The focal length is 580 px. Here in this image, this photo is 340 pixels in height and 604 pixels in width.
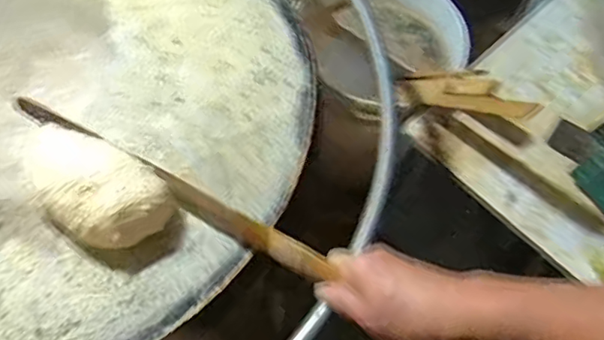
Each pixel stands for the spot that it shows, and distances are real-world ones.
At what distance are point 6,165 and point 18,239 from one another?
0.082 metres

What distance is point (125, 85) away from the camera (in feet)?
2.048

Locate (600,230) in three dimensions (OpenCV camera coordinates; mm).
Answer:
(382, 74, 787)

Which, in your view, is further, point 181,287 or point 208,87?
point 208,87

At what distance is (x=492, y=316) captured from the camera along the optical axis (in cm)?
44.0

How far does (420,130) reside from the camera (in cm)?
83.0

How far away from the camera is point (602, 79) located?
0.889m

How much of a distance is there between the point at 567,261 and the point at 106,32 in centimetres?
63.3

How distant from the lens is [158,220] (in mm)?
529

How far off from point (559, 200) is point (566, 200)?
0.011 metres

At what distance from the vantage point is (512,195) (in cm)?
80.5

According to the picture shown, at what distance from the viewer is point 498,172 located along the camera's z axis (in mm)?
817

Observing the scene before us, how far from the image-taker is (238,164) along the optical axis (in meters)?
0.591

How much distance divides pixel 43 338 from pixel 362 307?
28.1 centimetres

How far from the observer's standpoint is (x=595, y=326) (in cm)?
41.9

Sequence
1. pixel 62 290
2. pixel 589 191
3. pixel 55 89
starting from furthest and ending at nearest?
1. pixel 589 191
2. pixel 55 89
3. pixel 62 290

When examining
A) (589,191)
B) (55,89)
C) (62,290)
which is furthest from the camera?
(589,191)

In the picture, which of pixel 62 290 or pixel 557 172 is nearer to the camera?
pixel 62 290

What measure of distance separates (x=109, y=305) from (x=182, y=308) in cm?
6.7

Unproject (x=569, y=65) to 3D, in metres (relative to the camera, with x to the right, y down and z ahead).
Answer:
(0.413, -0.165, 0.919)

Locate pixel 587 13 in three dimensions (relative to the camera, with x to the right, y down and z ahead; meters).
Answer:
(0.450, -0.252, 0.932)

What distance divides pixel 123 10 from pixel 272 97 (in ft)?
0.726
